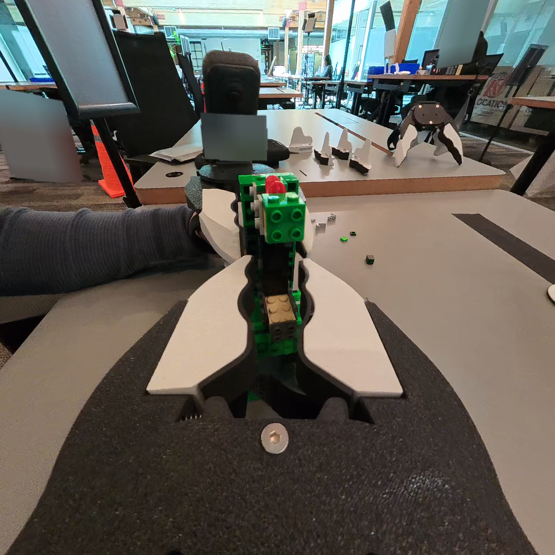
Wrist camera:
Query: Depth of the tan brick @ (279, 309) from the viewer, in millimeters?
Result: 136 millimetres
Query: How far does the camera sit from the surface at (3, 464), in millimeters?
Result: 150 millimetres
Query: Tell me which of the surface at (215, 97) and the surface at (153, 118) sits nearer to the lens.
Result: The surface at (215, 97)
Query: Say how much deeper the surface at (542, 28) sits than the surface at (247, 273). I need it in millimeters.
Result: 2978 millimetres
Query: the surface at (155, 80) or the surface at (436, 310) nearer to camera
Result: The surface at (436, 310)
